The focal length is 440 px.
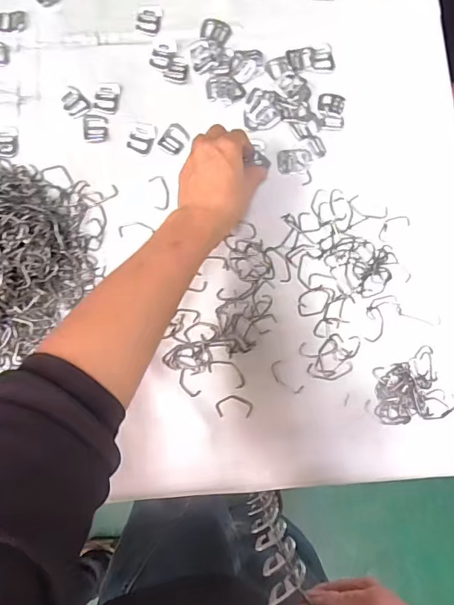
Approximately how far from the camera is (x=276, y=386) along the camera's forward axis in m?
0.440

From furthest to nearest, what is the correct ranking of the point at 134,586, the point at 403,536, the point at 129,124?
the point at 403,536 > the point at 129,124 > the point at 134,586

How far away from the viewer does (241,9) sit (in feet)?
1.665

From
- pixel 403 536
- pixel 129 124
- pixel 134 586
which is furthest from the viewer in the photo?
pixel 403 536

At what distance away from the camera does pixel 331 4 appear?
517mm

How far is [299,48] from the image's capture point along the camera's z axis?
0.492 meters

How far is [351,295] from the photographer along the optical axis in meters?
0.456

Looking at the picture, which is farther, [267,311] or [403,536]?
[403,536]

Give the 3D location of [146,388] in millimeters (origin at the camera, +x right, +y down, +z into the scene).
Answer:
(-79, 84, 429)

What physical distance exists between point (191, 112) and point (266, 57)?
0.340ft

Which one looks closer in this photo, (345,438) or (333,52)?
(345,438)

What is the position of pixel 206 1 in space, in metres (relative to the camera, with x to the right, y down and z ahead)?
(-0.023, -0.336, 0.507)

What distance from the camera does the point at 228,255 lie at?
0.459m

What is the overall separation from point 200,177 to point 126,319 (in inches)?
6.74

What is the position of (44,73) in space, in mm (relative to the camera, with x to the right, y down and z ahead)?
(-201, -252, 490)

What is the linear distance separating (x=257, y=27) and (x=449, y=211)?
0.292 metres

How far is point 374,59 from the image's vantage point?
508 mm

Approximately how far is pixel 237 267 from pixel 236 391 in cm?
12.6

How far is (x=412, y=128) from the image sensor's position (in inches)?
19.46

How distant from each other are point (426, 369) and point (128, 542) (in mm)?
396

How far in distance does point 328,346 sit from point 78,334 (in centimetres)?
27.3

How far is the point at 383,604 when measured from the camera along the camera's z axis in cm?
25.2

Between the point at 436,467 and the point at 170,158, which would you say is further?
the point at 170,158
